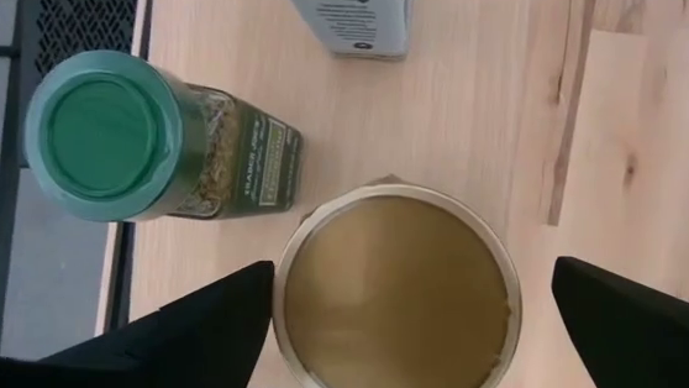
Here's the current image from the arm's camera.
For alignment with the green lid @ (104,132), the direction of travel is left.
The gap from the gripper tips to the tan lid @ (398,305) is around 0.6 inches.
Only counting the approach direction, the green lid @ (104,132) is forward of the fingertip plane by 0.2 inches.
